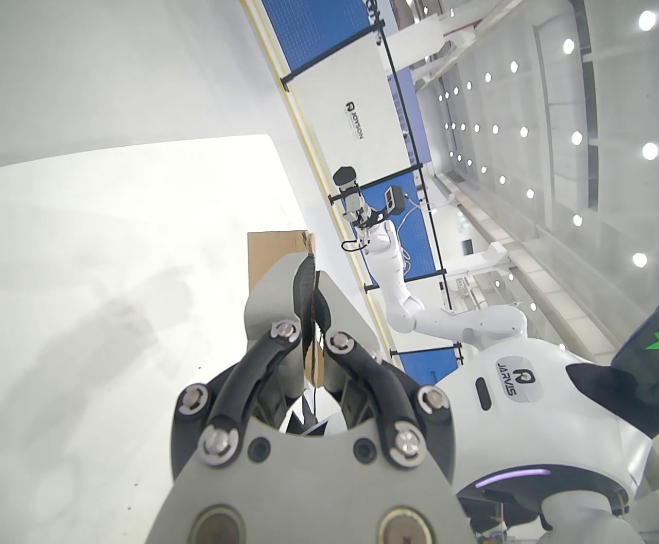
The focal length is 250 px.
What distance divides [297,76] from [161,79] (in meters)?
2.089

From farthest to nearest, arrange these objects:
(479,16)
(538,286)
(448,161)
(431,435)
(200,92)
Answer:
(448,161), (538,286), (479,16), (200,92), (431,435)

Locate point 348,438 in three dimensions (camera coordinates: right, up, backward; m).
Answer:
(0.008, -0.041, -0.061)

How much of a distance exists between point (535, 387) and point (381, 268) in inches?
17.41

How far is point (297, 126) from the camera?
9.285ft

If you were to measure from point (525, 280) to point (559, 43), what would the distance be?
12.711ft

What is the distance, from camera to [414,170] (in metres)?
2.853

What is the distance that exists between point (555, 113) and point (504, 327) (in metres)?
5.148

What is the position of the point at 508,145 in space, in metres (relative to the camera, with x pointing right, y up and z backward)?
(3.947, 2.663, -4.789)

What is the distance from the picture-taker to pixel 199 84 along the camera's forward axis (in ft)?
4.697

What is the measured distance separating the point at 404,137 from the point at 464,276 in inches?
144.68

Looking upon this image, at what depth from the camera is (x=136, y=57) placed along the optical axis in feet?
3.475

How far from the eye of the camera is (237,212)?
1.758 ft

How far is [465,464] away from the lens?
42.9 cm

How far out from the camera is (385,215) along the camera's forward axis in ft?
2.104

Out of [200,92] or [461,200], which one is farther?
[461,200]

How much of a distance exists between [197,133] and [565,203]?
5457 mm

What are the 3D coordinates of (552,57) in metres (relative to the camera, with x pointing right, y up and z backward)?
(3.526, 3.235, -3.184)

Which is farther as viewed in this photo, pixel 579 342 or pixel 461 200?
pixel 461 200

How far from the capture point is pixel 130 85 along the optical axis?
1.011 m

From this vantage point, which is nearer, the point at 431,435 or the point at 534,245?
the point at 431,435

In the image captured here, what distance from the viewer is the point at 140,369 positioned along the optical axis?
28.9cm

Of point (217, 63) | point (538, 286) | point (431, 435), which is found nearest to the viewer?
point (431, 435)
